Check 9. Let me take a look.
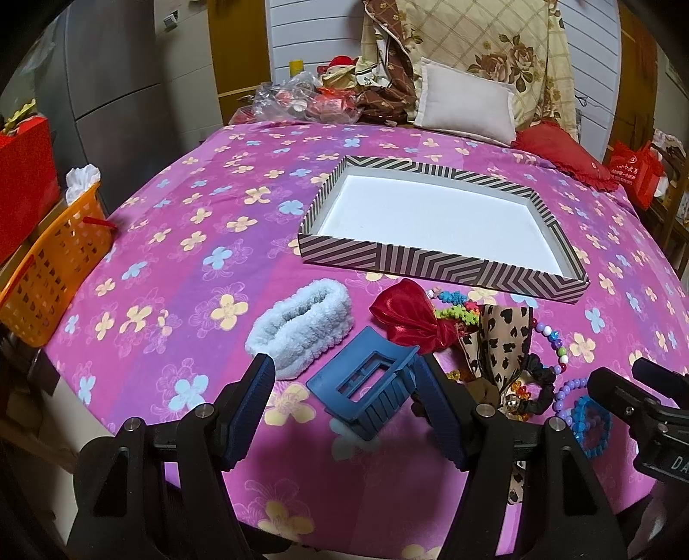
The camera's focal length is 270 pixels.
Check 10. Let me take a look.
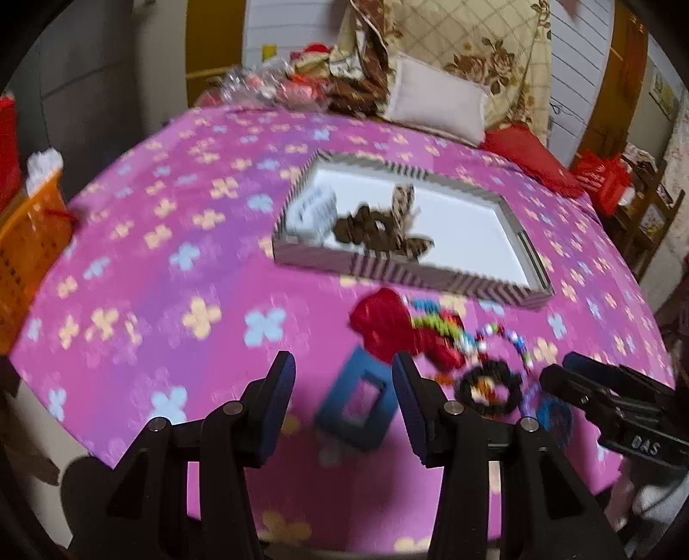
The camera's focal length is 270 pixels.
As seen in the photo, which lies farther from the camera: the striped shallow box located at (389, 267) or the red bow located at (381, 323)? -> striped shallow box
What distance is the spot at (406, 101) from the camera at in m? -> 0.780
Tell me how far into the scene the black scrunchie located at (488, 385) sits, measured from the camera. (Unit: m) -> 0.201
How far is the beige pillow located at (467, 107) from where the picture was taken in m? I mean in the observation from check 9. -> 0.729
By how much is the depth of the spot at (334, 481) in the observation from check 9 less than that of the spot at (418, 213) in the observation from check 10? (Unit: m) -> 0.217
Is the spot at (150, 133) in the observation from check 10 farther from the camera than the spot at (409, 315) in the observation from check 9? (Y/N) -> Y
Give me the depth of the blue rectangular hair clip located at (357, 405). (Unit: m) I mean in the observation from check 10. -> 0.186
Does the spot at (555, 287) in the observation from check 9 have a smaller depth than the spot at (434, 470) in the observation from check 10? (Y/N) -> N
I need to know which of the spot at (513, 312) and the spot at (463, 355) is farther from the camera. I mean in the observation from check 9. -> spot at (463, 355)
